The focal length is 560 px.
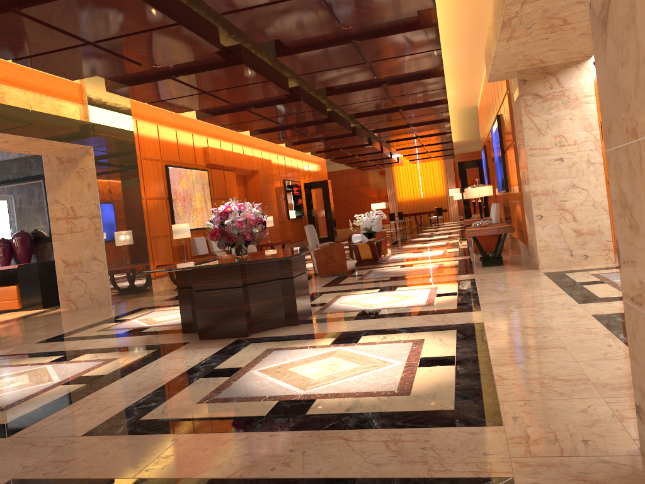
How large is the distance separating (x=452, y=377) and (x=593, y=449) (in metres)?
1.18

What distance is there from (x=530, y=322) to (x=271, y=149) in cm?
1527

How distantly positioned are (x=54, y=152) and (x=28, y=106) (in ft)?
4.84

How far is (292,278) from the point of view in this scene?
5.71 m

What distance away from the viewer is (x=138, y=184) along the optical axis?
1079 centimetres

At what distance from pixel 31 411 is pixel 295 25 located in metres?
4.68

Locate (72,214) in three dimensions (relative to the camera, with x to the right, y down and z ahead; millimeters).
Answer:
(-4343, -88, 9705)

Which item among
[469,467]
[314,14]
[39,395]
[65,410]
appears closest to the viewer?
[469,467]

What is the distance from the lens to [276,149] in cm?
1972

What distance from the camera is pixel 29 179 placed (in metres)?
11.1

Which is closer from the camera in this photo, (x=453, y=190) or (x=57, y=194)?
(x=57, y=194)

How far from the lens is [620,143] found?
201 cm

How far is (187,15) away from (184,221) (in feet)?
22.6

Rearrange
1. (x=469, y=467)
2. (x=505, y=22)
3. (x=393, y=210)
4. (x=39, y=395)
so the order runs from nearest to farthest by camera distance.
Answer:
1. (x=469, y=467)
2. (x=39, y=395)
3. (x=505, y=22)
4. (x=393, y=210)

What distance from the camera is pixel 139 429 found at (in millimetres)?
3153

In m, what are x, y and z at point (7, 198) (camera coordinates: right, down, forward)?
(-6.34, -0.43, 11.24)

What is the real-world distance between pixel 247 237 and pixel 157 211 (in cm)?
617

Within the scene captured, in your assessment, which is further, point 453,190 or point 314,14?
point 453,190

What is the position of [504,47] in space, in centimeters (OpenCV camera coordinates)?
(207, -195, 634)

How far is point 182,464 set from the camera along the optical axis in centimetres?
261

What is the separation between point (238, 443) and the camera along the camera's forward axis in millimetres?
2768

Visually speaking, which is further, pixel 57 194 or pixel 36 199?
pixel 36 199

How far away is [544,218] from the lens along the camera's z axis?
24.9 feet
